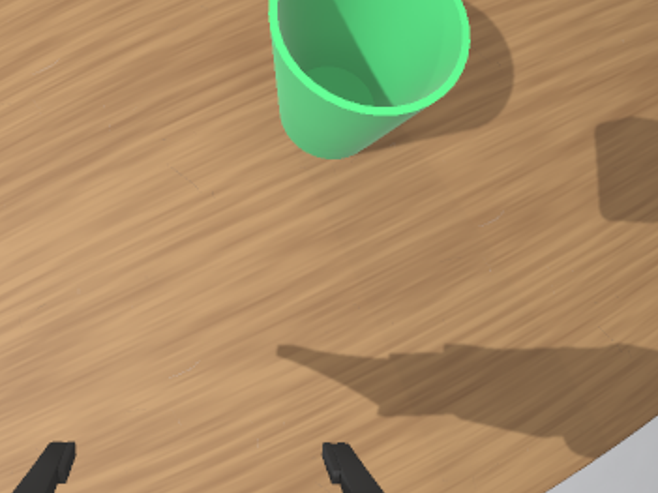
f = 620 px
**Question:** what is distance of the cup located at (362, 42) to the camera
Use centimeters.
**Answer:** Approx. 28.5 cm.

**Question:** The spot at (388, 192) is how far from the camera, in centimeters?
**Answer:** Approx. 31.4 cm.

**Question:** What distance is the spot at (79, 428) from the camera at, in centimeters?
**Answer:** Approx. 27.7 cm.

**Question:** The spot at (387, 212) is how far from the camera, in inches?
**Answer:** Approx. 12.3 in.

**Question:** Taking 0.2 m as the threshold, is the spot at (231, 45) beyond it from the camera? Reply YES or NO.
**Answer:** YES.

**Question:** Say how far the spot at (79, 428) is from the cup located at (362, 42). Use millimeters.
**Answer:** Approx. 230 mm.

